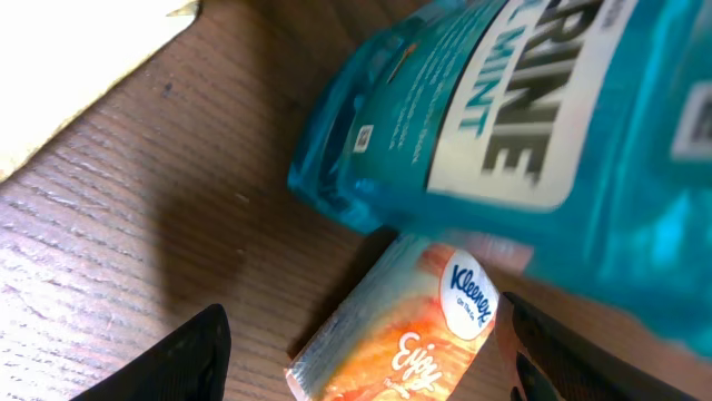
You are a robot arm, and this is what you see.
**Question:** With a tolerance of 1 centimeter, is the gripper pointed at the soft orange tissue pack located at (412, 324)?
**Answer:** Nope.

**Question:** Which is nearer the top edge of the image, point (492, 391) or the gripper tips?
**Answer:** The gripper tips.

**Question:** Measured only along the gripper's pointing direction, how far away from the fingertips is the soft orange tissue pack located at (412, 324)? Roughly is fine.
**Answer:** Around 2 centimeters.

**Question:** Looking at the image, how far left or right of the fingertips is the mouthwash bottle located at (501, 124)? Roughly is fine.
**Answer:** Right: 3 centimeters.

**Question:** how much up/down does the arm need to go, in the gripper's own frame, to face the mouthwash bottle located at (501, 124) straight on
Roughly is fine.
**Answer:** Up: 6 centimeters.

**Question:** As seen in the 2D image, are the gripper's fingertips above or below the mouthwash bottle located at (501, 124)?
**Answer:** Below.

